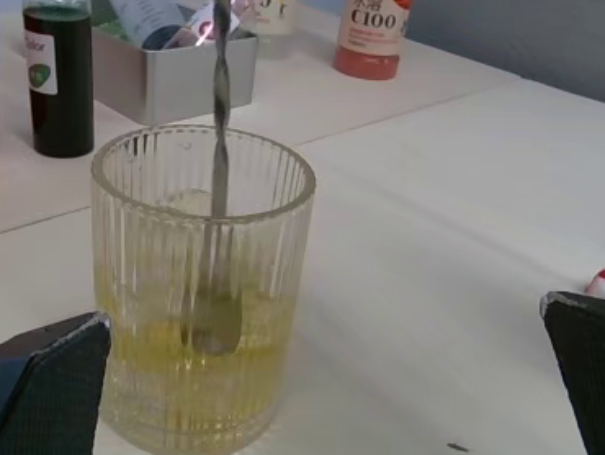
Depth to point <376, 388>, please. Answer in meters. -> About 0.259 m
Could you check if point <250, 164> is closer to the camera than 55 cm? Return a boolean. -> True
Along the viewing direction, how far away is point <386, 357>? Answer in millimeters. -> About 277 mm
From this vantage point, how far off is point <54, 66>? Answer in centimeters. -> About 36.5 cm
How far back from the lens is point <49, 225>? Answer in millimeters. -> About 333 mm
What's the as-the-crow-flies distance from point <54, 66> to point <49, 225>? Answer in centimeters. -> About 9.6 cm
